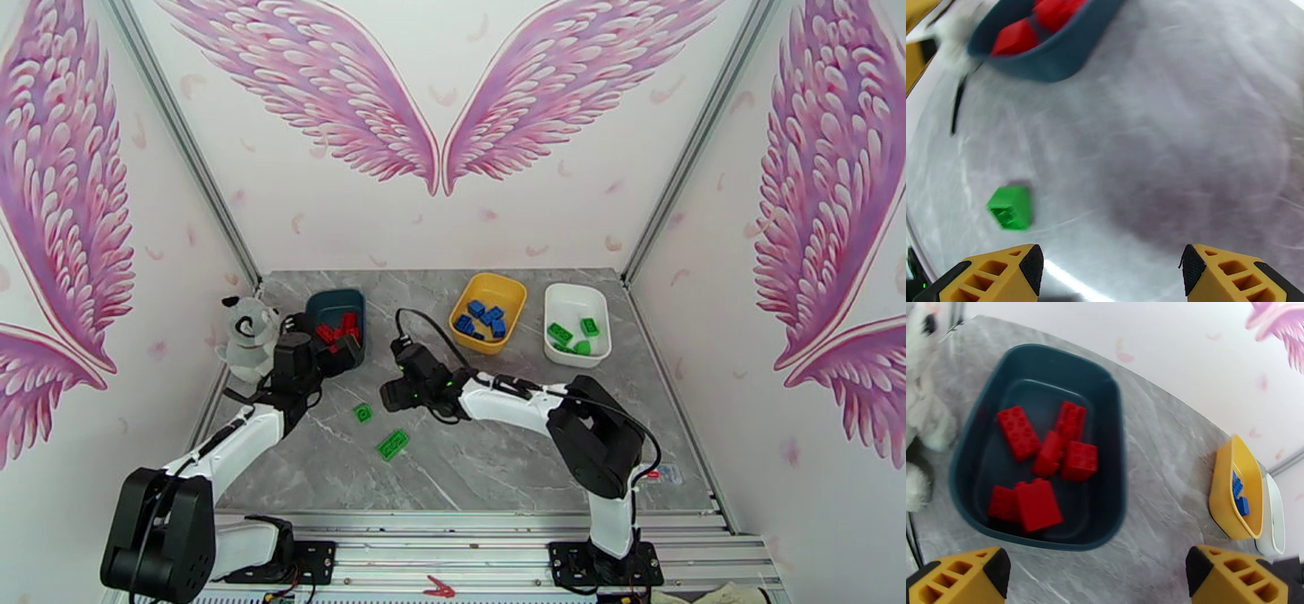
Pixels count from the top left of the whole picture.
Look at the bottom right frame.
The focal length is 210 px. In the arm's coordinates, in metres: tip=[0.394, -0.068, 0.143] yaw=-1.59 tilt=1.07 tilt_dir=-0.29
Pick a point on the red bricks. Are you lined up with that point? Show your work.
Red bricks: pixel (1079, 460)
Spot straight below the gripper: (1044, 561)
Gap right in the picture ≈ 0.022 m
Gap up in the picture ≈ 0.107 m
Picture right, in the arm's axes = (cos(yaw), sin(yaw)) = (cos(-1.59), sin(-1.59)) = (-0.019, -1.000)
Picture up, in the arm's axes = (-sin(yaw), cos(yaw)) = (1.000, -0.019)
Move = gap right · picture right + gap up · picture up = 0.022 · (-0.019, -1.000) + 0.107 · (1.000, -0.019) = (0.107, -0.024) m
Target = tip + move = (0.394, -0.068) + (0.107, -0.024) = (0.501, -0.092) m
Distance to move = √(0.107² + (-0.024)²) = 0.110 m
Lined up (within 0.02 m)? 0.110 ≥ 0.02, so no
